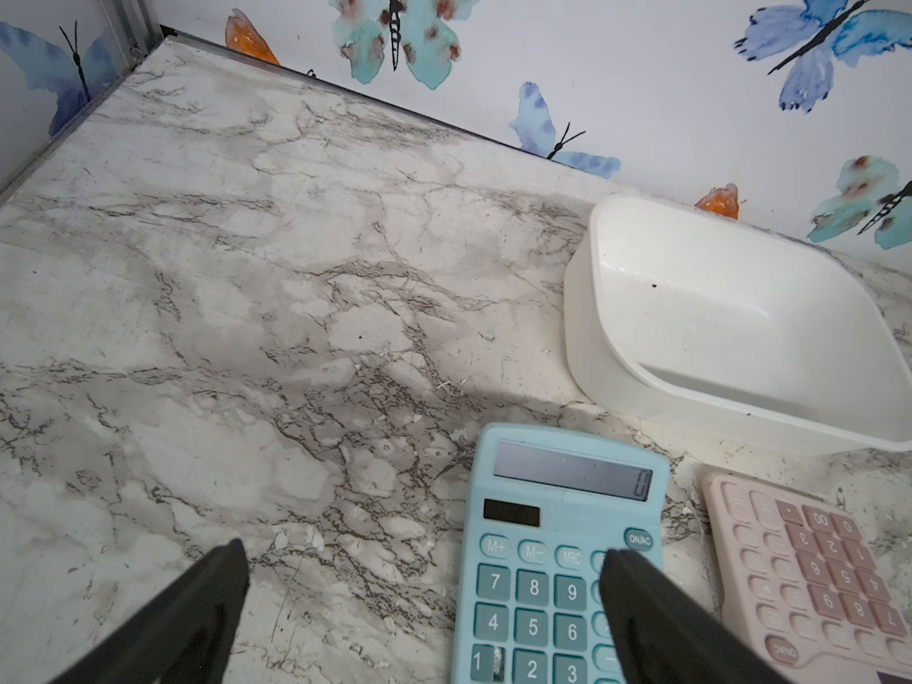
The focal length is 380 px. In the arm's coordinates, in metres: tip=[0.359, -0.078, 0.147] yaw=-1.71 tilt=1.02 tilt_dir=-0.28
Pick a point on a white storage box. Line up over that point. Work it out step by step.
White storage box: at (727, 336)
Going straight down, the gripper lands at: (368, 581)
Offset right in the image: about 0.306 m
Offset up in the image: about 0.177 m
Image right, in the arm's axes = (cos(yaw), sin(yaw)) = (cos(-1.71), sin(-1.71)) = (-0.139, -0.990)
Image up, in the arm's axes = (-sin(yaw), cos(yaw)) = (0.990, -0.139)
Move = offset right * image right + offset up * image up = 0.306 * (-0.139, -0.990) + 0.177 * (0.990, -0.139) = (0.133, -0.328) m
New position = tip + move = (0.359, -0.078) + (0.133, -0.328) = (0.492, -0.406) m
Distance to move = sqrt(0.133^2 + (-0.328)^2) = 0.354 m
Lined up before the move (within 0.02 m)? 0.354 >= 0.02, so no
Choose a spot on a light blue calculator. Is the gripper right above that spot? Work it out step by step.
Light blue calculator: at (567, 492)
Going straight down, the gripper lands at: (368, 581)
Offset right in the image: about 0.110 m
Offset up in the image: about 0.042 m
Image right, in the arm's axes = (cos(yaw), sin(yaw)) = (cos(-1.71), sin(-1.71)) = (-0.139, -0.990)
Image up, in the arm's axes = (-sin(yaw), cos(yaw)) = (0.990, -0.139)
Move = offset right * image right + offset up * image up = 0.110 * (-0.139, -0.990) + 0.042 * (0.990, -0.139) = (0.026, -0.115) m
New position = tip + move = (0.359, -0.078) + (0.026, -0.115) = (0.385, -0.193) m
Distance to move = sqrt(0.026^2 + (-0.115)^2) = 0.118 m
Lined up (within 0.02 m)? 0.118 >= 0.02, so no
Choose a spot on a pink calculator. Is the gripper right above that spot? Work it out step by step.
Pink calculator: at (806, 606)
Going straight down, the gripper lands at: (368, 581)
Offset right in the image: about 0.260 m
Offset up in the image: about -0.014 m
Image right, in the arm's axes = (cos(yaw), sin(yaw)) = (cos(-1.71), sin(-1.71)) = (-0.139, -0.990)
Image up, in the arm's axes = (-sin(yaw), cos(yaw)) = (0.990, -0.139)
Move = offset right * image right + offset up * image up = 0.260 * (-0.139, -0.990) + (-0.014) * (0.990, -0.139) = (-0.050, -0.255) m
New position = tip + move = (0.359, -0.078) + (-0.050, -0.255) = (0.309, -0.333) m
Distance to move = sqrt((-0.050)^2 + (-0.255)^2) = 0.260 m
Lined up (within 0.02 m)? 0.260 >= 0.02, so no
